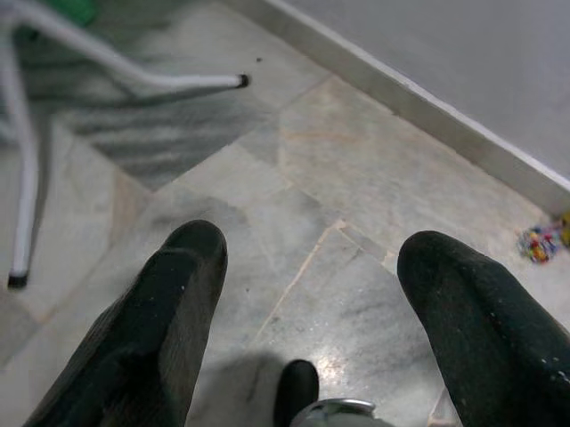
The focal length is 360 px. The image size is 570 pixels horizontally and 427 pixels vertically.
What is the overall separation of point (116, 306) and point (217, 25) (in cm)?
99.6

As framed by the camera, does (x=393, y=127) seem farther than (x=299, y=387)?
Yes

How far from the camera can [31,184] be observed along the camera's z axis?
679 mm

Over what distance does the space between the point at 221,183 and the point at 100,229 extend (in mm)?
254

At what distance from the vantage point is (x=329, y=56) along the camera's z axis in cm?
85.9

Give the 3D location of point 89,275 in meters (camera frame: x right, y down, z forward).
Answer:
(-0.372, 0.118, 0.681)

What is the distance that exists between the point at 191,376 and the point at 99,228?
73.2cm

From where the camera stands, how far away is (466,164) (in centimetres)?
81.5

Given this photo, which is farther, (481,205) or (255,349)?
(481,205)

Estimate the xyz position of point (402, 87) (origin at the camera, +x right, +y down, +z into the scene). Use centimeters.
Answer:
(25.2, -27.4, 79.3)

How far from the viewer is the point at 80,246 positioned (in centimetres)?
70.1

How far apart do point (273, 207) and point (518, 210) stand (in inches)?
20.83

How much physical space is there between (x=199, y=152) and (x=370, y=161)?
379 mm

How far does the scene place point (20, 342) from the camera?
0.634 meters

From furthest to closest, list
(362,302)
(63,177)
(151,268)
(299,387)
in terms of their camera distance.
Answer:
1. (63,177)
2. (362,302)
3. (299,387)
4. (151,268)

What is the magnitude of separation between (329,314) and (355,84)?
1.779 ft

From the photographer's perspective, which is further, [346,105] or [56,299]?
[346,105]

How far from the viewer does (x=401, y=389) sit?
635mm

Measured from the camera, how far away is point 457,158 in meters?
0.819

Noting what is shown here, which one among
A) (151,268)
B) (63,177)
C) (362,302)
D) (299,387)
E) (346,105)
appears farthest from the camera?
(346,105)

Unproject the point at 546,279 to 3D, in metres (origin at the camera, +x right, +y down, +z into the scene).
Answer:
(0.523, 0.136, 0.727)

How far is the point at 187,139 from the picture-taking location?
0.810m

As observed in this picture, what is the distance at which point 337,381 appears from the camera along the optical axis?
634 mm
